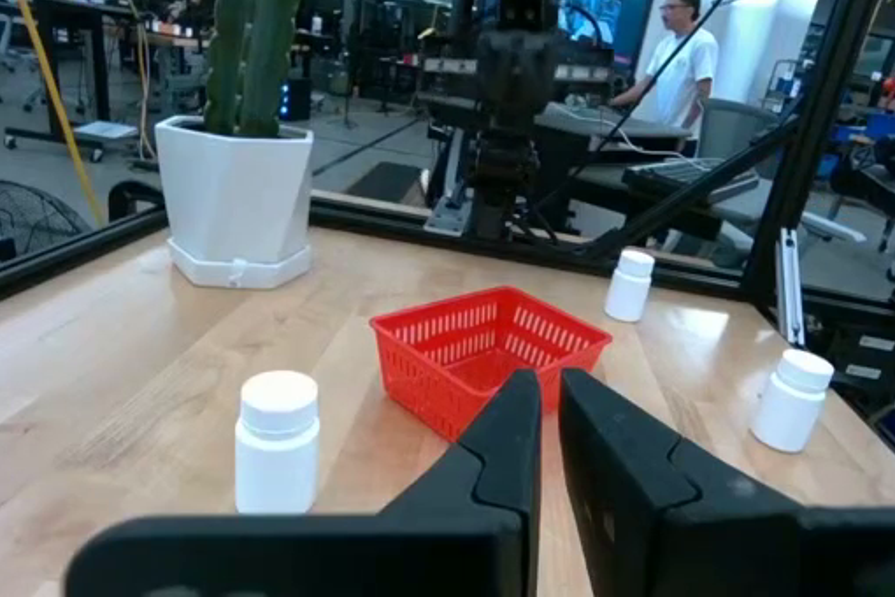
So the gripper opens to 10 mm. Is the round cap at pixel x=279, y=392 too wide for it? Answer in JSON.
Answer:
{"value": true}
If the red basket at pixel x=458, y=341 stays put, does the round cap at pixel x=279, y=392 need a nudge closer to the camera or farther from the camera to meet it? Answer in JSON.
Answer:
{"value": "farther"}
From the viewpoint of the camera, is the red basket at pixel x=458, y=341 to the right or left of the round cap at pixel x=279, y=392? Answer in JSON.
Answer:
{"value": "right"}
